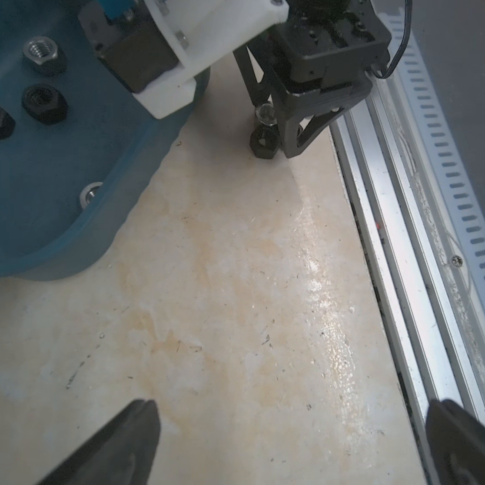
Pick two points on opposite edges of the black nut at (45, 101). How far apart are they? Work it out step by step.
Real span ~ 2.6 cm
Edges: (35, 118), (55, 88)
Apparent span = sqrt((55 - 35)**2 + (118 - 88)**2) = 36 px
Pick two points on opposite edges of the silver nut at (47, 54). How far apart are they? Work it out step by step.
Real span ~ 2.5 cm
Edges: (33, 67), (58, 45)
Apparent span = sqrt((58 - 33)**2 + (67 - 45)**2) = 33 px
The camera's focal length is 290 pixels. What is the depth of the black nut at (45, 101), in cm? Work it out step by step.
Depth = focal length * real span / apparent span = 290 * 2.6 / 36 = 20.9 cm
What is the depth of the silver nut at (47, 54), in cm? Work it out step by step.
Depth = focal length * real span / apparent span = 290 * 2.5 / 33 = 22.0 cm
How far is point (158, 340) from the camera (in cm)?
19.6
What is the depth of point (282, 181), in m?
0.25
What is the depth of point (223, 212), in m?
0.23
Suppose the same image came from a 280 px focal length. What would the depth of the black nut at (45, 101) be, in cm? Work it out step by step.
Depth = focal length * real span / apparent span = 280 * 2.6 / 36 = 20.2 cm
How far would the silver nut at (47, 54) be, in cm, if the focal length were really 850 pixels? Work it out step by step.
Depth = focal length * real span / apparent span = 850 * 2.5 / 33 = 64.4 cm
